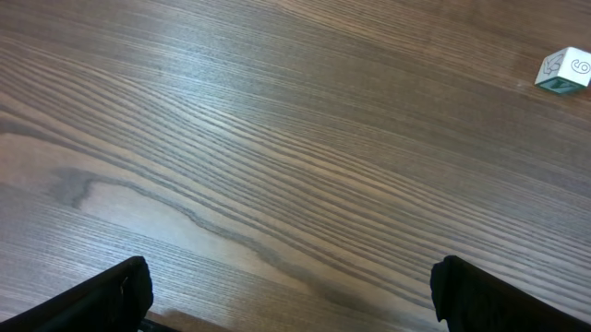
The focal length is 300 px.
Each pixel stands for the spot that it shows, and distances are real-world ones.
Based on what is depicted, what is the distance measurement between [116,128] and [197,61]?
11.3 cm

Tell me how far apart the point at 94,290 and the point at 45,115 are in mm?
351

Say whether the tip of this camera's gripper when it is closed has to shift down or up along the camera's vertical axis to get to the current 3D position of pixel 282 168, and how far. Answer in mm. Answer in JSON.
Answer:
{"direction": "up", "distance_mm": 32}

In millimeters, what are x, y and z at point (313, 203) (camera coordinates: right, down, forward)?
(17, 38, 314)

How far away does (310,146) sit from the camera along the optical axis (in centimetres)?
31.5

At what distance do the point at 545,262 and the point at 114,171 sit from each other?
46.0cm

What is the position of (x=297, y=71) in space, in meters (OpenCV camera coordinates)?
(0.001, -0.101, 0.317)

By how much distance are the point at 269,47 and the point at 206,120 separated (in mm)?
102

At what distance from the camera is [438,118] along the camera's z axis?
0.311m

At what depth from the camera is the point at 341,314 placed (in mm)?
310

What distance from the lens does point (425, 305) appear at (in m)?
0.306

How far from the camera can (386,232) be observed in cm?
31.0

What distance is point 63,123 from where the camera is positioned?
324mm

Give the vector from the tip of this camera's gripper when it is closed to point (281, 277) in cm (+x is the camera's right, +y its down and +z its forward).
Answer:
(-1.6, 8.2, 21.8)

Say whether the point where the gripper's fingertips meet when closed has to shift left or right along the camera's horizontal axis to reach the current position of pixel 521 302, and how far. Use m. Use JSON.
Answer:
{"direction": "right", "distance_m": 0.050}

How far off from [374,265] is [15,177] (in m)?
0.399

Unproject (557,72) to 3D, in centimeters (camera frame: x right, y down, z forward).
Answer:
(24.6, -9.0, 28.1)

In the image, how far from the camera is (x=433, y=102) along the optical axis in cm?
31.2

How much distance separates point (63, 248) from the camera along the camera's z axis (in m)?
0.322

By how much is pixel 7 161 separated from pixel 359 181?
38.3 cm

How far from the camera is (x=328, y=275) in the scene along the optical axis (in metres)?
0.311

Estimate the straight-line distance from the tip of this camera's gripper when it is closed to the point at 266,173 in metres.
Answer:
0.225
